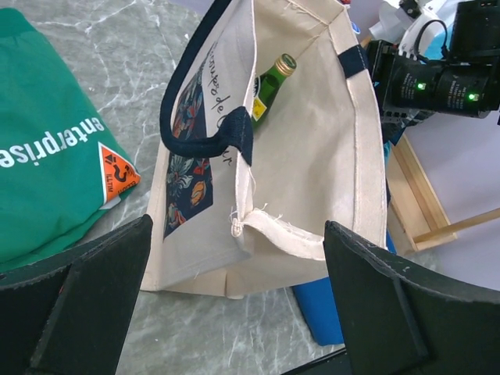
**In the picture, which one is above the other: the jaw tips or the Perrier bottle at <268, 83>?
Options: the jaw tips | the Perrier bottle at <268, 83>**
the Perrier bottle at <268, 83>

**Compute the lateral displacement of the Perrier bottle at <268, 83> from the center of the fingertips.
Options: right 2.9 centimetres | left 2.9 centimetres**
right 2.9 centimetres

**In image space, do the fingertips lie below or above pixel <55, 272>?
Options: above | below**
above

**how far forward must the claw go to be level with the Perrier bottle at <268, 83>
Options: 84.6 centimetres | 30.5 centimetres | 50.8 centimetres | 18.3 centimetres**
30.5 centimetres

